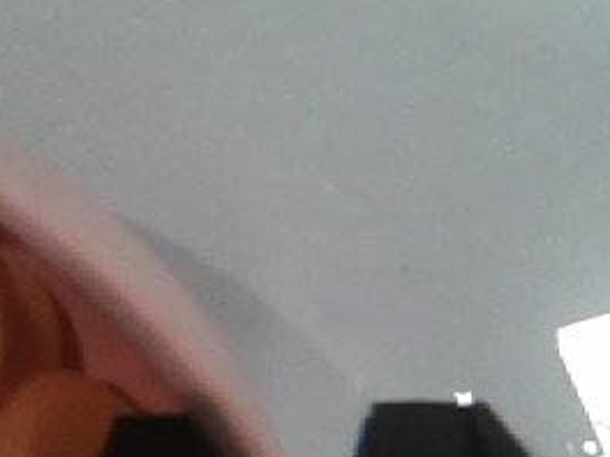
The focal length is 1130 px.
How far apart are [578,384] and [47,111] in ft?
0.253

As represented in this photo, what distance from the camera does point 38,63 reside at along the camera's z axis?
14.2cm

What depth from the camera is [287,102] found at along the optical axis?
0.142 meters

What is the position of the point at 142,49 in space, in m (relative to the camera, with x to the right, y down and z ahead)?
(-0.020, -0.022, 0.141)

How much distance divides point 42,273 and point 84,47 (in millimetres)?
30

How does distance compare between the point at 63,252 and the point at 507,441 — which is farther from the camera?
the point at 63,252

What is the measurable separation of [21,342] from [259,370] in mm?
31

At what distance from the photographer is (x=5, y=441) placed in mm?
149

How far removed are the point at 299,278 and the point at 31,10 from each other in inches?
1.89

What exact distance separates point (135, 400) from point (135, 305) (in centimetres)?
1.4

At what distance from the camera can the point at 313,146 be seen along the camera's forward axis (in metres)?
0.144

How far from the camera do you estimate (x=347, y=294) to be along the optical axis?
0.149m

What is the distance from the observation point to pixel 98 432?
14.2cm

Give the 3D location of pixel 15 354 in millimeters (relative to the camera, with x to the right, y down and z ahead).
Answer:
(-37, 16, 146)

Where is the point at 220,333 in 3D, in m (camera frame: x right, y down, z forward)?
(-0.011, 0.014, 0.150)

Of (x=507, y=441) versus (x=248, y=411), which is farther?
(x=248, y=411)

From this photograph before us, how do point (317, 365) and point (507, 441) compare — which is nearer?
point (507, 441)

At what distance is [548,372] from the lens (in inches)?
5.92

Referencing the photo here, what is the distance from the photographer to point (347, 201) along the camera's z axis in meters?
0.146

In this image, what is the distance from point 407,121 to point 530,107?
0.60 inches

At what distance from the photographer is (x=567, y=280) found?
0.483 feet
